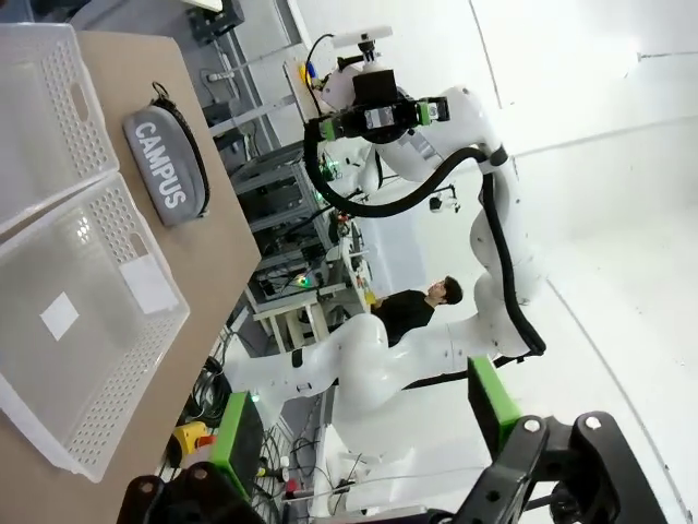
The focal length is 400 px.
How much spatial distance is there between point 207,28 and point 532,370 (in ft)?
12.557

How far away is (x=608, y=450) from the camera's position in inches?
3.00

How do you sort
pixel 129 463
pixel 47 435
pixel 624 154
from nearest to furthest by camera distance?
1. pixel 47 435
2. pixel 129 463
3. pixel 624 154

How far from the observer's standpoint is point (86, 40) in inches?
17.95

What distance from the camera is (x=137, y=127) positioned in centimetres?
54.6

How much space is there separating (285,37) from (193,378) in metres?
3.521

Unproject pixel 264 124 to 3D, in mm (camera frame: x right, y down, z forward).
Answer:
(-845, -1417, 3699)

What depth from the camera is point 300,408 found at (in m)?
3.139

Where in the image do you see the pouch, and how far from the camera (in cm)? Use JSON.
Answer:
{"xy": [164, 168], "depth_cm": 58.7}

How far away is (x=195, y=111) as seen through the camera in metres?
0.820

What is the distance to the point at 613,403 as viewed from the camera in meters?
2.268

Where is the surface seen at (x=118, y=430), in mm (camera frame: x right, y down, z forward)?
(-228, 160, 322)

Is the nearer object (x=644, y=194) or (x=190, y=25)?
(x=190, y=25)

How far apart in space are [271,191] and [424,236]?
195.4 centimetres

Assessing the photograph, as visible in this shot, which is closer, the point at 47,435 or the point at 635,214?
the point at 47,435

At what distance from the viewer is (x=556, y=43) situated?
311.1cm

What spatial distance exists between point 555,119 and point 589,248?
1.471 m

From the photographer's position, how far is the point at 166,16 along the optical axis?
2.284 m
